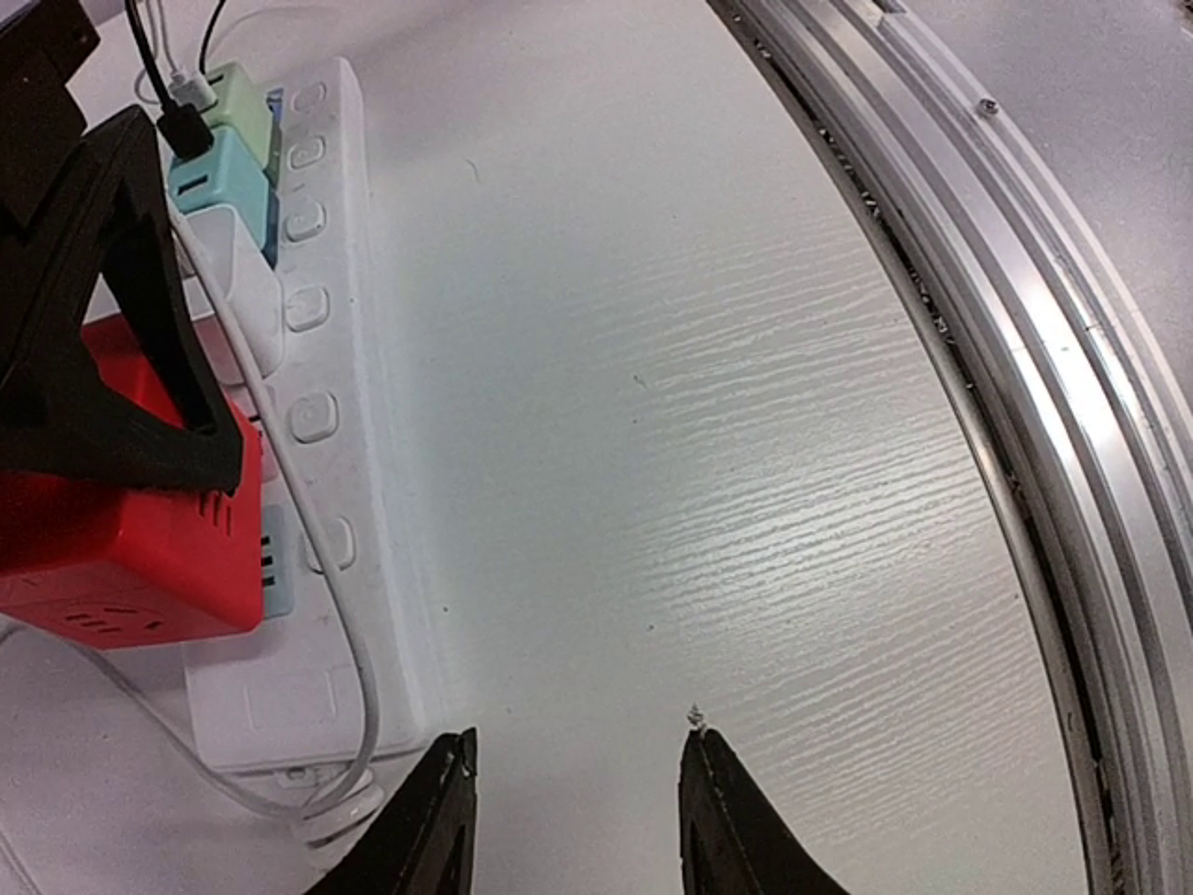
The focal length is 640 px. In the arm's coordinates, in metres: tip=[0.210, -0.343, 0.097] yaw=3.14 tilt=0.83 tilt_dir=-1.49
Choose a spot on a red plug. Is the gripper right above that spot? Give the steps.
Red plug: pixel (122, 543)
Going straight down, the gripper lands at: (605, 727)
Gap right in the picture ≈ -0.079 m
Gap up in the picture ≈ 0.031 m
Picture right, in the arm's axes = (cos(yaw), sin(yaw)) = (cos(3.14), sin(3.14)) = (-1.000, 0.002)
Picture up, in the arm's axes = (-sin(yaw), cos(yaw)) = (-0.002, -1.000)
Move = gap right × picture right + gap up × picture up = -0.079 × (-1.000, 0.002) + 0.031 × (-0.002, -1.000) = (0.079, -0.031) m
New position = tip + move = (0.210, -0.343) + (0.079, -0.031) = (0.289, -0.374) m
Distance to move = √(0.079² + (-0.031)²) = 0.085 m
Lined up (within 0.02 m)? 0.085 ≥ 0.02, so no
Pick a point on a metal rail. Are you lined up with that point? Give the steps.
Metal rail: pixel (1005, 371)
Going straight down, the gripper lands at: (605, 727)
Gap right in the picture ≈ 0.156 m
Gap up in the picture ≈ 0.113 m
Picture right, in the arm's axes = (cos(yaw), sin(yaw)) = (cos(3.14), sin(3.14)) = (-1.000, 0.002)
Picture up, in the arm's axes = (-sin(yaw), cos(yaw)) = (-0.002, -1.000)
Move = gap right × picture right + gap up × picture up = 0.156 × (-1.000, 0.002) + 0.113 × (-0.002, -1.000) = (-0.156, -0.113) m
New position = tip + move = (0.210, -0.343) + (-0.156, -0.113) = (0.054, -0.456) m
Distance to move = √((-0.156)² + (-0.113)²) = 0.193 m
Lined up (within 0.02 m)? 0.193 ≥ 0.02, so no
